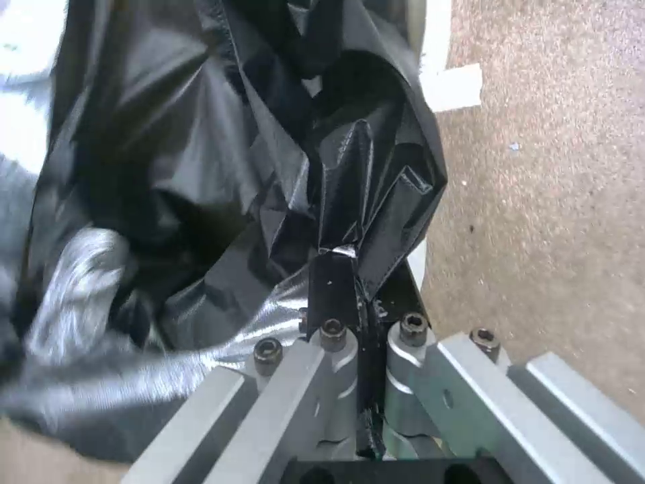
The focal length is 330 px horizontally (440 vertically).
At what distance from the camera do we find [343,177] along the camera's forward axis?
129mm

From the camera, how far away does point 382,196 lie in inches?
5.14

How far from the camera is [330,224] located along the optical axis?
0.13 meters

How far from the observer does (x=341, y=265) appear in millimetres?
123

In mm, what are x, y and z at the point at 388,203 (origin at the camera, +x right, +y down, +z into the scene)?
(26, -12, 130)

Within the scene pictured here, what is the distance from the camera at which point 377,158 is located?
0.421ft

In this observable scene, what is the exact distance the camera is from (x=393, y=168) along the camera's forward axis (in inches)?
5.12

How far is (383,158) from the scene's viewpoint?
0.13 metres

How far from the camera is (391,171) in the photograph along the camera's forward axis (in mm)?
130

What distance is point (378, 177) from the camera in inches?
5.08
